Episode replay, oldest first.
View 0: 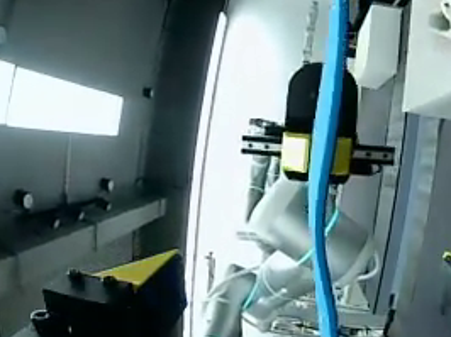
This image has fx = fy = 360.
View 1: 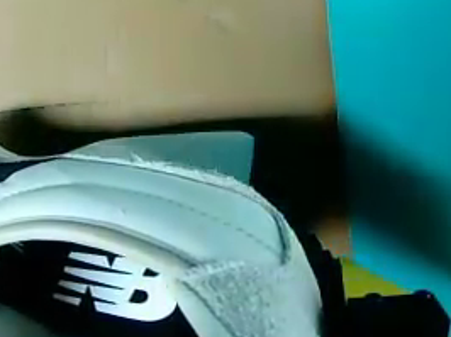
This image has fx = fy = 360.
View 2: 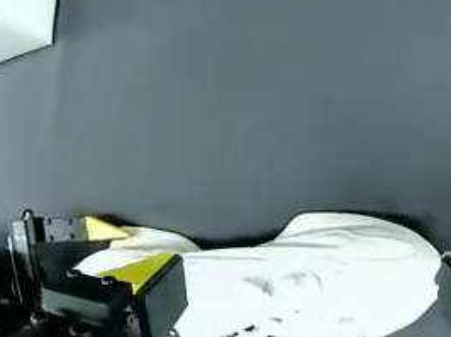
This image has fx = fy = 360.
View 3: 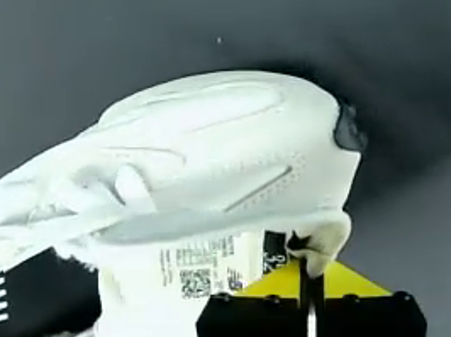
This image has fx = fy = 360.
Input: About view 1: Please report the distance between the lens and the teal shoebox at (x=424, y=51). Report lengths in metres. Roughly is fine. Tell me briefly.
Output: Its depth is about 0.1 meters.
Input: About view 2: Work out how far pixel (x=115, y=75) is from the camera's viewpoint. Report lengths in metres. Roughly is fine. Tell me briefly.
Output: 0.3 meters, roughly.
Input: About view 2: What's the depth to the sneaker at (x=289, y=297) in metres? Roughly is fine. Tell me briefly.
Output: It's 0.2 meters away.
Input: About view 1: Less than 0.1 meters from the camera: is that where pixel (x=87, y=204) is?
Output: Yes
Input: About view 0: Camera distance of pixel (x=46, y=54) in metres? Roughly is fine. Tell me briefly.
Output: Estimated at 2.8 meters.
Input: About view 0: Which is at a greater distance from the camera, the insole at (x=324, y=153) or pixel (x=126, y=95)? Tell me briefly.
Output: It's pixel (x=126, y=95).
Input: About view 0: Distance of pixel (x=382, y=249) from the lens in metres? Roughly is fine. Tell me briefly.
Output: Its depth is about 1.3 meters.
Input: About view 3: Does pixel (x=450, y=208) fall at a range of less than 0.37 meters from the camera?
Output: Yes
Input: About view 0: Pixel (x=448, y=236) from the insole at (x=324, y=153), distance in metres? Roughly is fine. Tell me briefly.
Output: 0.7 meters
